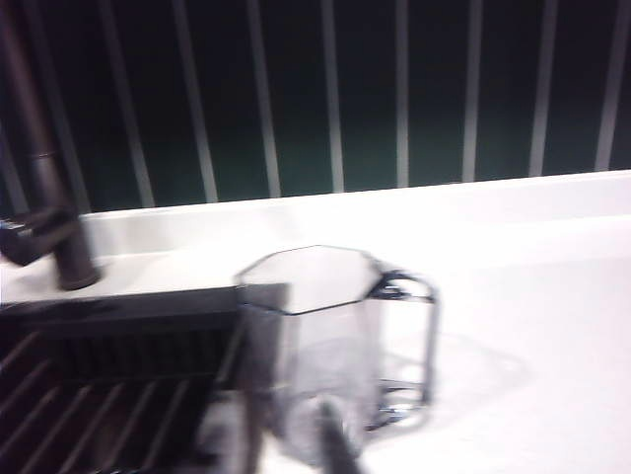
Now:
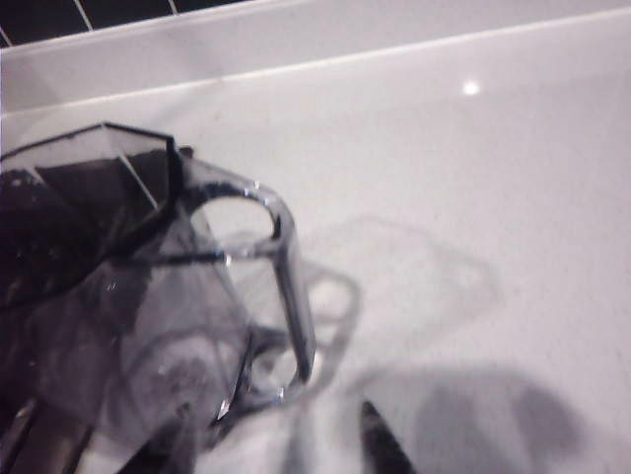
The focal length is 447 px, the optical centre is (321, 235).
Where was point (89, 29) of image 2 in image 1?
[211, 201]
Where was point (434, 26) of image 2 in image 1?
[453, 218]
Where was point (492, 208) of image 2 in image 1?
[516, 328]
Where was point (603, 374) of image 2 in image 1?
[604, 416]
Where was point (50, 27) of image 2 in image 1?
[184, 197]
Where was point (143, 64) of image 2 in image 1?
[245, 228]
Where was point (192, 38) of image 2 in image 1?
[285, 213]
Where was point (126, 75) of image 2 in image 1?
[230, 234]
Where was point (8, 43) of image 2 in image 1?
[148, 205]
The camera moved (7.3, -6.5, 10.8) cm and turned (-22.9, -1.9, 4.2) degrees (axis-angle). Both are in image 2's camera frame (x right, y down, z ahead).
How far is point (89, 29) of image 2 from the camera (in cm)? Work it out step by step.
In image 1: (211, 201)
Lens distortion: small
Without the rotation = (211, 201) rotated by (22.9, 1.9, -4.2) degrees = (205, 15)
Disparity in x = 205 - 89 = 116 px
Pixels from centre = 205 - 321 = -116 px
Depth = (focal length * move right - pixels from centre * move ahead) / disparity = (447 * 7.3 - (-116) * 10.8) / 116 = (3263.1 - (-1252.8)) / 116 = 4515.9 / 116 = 38.9 cm
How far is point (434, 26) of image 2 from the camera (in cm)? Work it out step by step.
In image 1: (453, 218)
Lens distortion: small
Without the rotation = (453, 218) rotated by (22.9, 1.9, -4.2) degrees = (476, 13)
Disparity in x = 476 - 434 = 42 px
Pixels from centre = 476 - 321 = 155 px
Depth = (focal length * move right - pixels from centre * move ahead) / disparity = (447 * 7.3 - 155 * 10.8) / 42 = (3263.1 - 1674) / 42 = 1589.1 / 42 = 37.8 cm
